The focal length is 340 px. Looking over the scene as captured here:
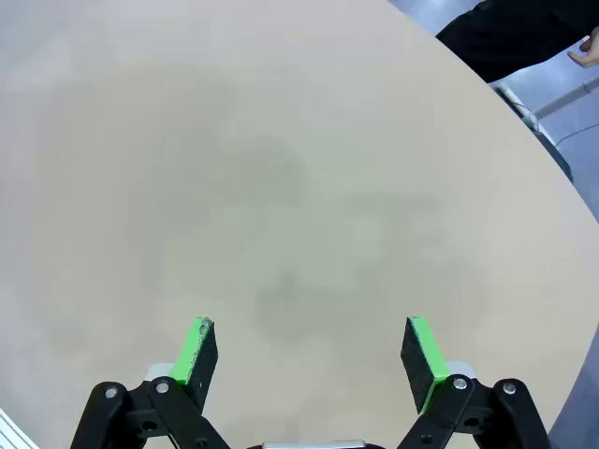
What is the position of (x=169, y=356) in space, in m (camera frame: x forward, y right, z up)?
(0.237, -0.102, -0.099)

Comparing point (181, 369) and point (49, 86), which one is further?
point (49, 86)

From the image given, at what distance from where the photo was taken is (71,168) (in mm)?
239

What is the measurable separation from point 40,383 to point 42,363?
2.0 centimetres

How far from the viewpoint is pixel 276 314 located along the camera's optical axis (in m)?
0.255

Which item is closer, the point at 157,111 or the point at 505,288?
the point at 157,111

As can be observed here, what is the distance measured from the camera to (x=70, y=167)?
0.239 metres

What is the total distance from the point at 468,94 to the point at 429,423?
1.133ft

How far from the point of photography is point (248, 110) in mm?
271

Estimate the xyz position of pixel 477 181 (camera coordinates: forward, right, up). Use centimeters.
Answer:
(30.3, 17.5, 4.7)

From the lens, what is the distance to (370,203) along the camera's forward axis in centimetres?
28.0

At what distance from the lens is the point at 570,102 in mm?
1390

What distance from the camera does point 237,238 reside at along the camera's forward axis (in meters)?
0.257

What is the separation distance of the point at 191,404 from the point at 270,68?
27.5cm

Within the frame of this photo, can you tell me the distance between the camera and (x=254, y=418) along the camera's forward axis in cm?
24.2

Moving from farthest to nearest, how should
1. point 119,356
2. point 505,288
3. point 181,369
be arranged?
point 505,288 > point 119,356 > point 181,369

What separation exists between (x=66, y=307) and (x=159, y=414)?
20.8 centimetres

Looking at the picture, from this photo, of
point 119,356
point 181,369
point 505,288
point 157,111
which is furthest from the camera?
point 505,288

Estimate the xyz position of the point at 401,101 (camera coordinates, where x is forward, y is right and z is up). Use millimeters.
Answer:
(299, 96, 122)

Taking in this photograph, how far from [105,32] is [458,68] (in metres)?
0.376

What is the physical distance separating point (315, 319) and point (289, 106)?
17.9cm

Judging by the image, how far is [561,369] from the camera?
30.1cm

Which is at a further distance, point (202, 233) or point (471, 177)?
point (471, 177)
